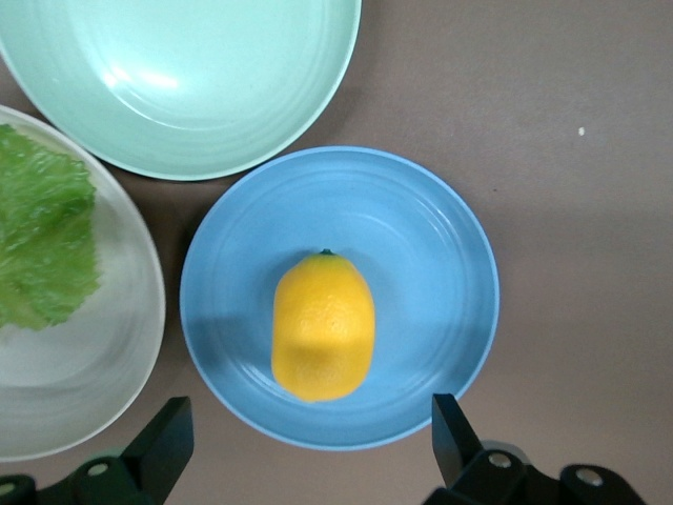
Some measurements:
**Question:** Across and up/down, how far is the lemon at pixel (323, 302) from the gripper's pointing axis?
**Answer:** right 0.1 in; up 1.1 in

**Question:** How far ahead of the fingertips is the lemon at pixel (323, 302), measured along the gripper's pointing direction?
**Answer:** about 2.2 in

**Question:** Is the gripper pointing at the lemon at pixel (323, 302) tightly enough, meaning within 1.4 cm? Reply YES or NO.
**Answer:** NO

